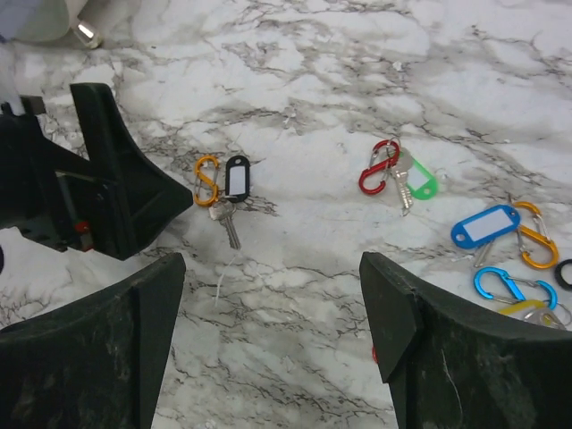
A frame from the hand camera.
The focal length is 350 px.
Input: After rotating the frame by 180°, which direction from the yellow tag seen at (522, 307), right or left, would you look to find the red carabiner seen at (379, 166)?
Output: Right.
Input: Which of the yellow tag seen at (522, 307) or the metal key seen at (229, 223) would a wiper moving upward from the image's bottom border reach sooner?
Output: The yellow tag.
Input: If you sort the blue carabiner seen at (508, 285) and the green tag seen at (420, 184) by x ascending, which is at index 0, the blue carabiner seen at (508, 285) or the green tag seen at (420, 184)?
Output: The green tag.
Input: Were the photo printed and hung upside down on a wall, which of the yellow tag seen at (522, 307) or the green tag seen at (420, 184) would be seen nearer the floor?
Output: The green tag.
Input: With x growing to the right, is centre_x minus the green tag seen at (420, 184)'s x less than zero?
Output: Yes.
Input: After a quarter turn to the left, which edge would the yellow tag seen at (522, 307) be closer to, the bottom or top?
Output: Top.
